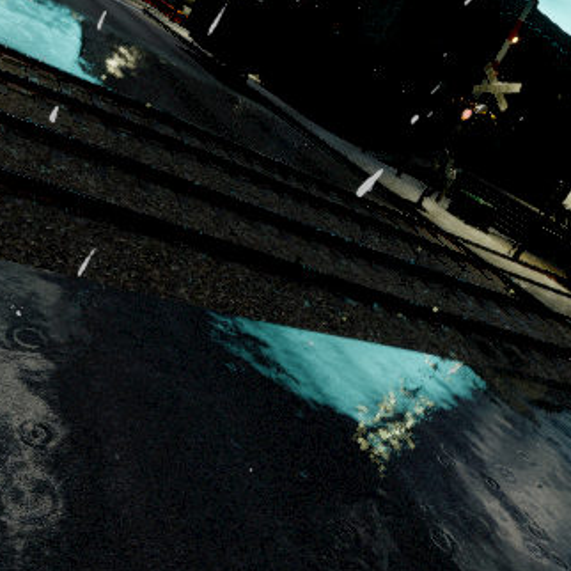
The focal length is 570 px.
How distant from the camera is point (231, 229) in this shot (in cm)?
803

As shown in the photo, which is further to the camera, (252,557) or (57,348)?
(57,348)

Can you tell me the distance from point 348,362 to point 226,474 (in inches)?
122

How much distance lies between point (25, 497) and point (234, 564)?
1326mm

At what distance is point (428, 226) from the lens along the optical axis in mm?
18032

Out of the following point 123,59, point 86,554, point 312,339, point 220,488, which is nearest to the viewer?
point 86,554

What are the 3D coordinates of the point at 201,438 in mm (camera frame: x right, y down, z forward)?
(-662, 1181, 4312)

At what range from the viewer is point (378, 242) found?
540 inches

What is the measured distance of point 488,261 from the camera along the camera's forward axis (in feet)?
58.9

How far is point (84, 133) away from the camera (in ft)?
31.1

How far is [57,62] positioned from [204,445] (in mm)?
12742

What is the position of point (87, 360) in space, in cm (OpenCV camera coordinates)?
(-159, 60, 440)

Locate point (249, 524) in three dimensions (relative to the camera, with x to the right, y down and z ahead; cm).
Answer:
(-26, 162, 382)

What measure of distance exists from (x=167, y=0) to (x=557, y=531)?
8216 centimetres

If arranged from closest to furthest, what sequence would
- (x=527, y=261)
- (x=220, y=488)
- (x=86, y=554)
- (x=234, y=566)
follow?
(x=86, y=554)
(x=234, y=566)
(x=220, y=488)
(x=527, y=261)

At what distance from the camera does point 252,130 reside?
65.7 feet

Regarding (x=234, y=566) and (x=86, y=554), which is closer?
(x=86, y=554)

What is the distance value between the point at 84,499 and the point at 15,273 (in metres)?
2.48

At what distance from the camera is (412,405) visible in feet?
22.4

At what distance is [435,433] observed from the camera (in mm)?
6489

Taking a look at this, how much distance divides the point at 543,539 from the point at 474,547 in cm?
114

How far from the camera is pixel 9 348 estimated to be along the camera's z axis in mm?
4046

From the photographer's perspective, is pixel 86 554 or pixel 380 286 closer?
pixel 86 554
